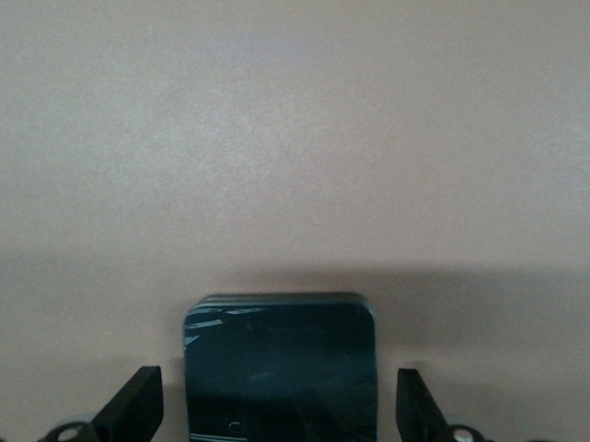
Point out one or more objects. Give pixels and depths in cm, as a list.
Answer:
- black phone (278, 376): 15.0 cm

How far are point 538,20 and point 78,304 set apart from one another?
220mm

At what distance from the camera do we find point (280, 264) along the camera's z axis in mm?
163

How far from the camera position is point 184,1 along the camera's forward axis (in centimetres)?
16.5

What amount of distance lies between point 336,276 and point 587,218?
10.4 cm

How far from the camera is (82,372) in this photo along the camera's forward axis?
0.17 m

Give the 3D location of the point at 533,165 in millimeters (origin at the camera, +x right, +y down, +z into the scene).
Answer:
(96, -22, 157)

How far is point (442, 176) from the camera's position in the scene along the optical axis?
159 mm

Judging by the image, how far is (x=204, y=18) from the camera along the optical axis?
0.17 meters

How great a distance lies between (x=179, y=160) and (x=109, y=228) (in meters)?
0.04

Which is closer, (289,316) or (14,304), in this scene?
(289,316)

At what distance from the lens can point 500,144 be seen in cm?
15.8

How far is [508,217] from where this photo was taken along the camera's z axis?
0.16 m

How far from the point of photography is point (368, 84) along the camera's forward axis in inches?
6.33

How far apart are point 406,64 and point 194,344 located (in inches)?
5.40

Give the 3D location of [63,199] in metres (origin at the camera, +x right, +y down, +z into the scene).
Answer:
(-0.095, -0.009, 0.168)
